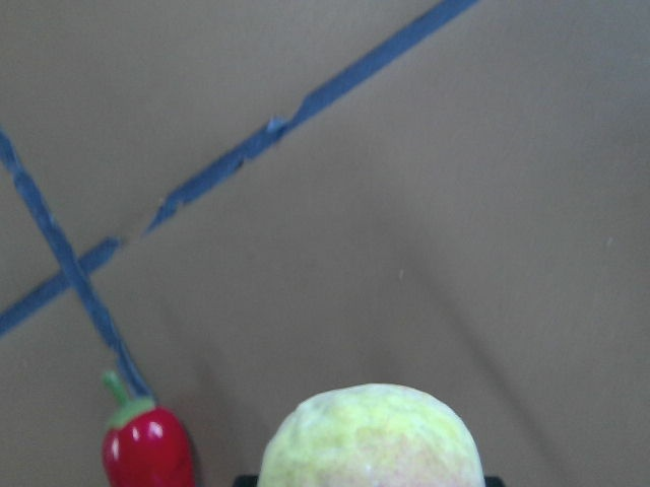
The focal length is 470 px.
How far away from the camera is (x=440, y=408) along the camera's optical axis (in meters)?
0.142

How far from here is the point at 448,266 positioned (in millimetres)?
210

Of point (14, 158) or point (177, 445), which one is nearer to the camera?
point (177, 445)

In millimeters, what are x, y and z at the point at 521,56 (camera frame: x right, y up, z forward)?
(87, 83, 209)

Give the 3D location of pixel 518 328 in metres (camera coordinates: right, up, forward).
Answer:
(0.084, -0.038, 0.205)

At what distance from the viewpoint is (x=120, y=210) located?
0.758ft

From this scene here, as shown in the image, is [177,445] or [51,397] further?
[51,397]

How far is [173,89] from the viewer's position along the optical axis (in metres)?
0.230

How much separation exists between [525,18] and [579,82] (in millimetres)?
37

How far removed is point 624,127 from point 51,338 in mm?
284

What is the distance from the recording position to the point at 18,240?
0.237 meters

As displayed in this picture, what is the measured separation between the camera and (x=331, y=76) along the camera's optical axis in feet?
0.722

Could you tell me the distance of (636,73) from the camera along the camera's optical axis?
0.203 m

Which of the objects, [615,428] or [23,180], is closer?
[615,428]

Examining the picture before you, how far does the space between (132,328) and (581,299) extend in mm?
206

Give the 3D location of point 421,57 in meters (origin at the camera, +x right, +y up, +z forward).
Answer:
(0.044, 0.085, 0.215)

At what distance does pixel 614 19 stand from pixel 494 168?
0.083 meters

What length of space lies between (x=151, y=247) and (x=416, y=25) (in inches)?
6.41

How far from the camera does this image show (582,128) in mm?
205

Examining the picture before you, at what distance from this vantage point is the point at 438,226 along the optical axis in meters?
0.211

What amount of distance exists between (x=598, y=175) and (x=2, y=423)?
30.7cm
